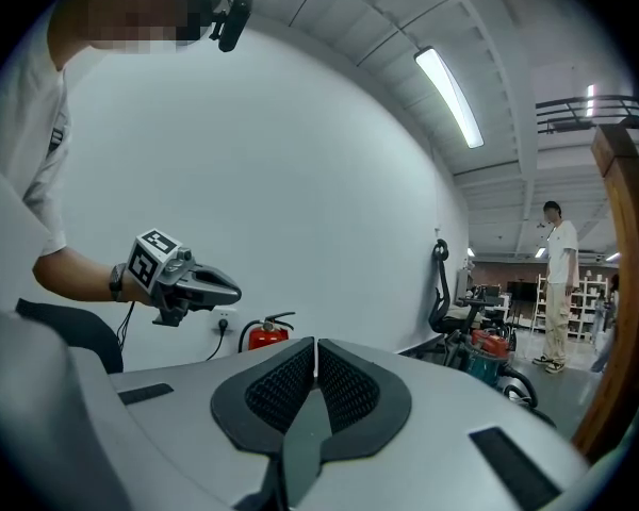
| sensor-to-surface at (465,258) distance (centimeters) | 245 |
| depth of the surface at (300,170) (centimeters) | 71 |
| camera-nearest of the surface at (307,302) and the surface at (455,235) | surface at (307,302) |
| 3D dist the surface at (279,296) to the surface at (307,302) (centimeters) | 14 |
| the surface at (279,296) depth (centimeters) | 66 |
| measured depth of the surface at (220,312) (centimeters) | 53 |
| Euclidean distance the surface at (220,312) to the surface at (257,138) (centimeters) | 74 |
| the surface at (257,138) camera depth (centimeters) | 59 |
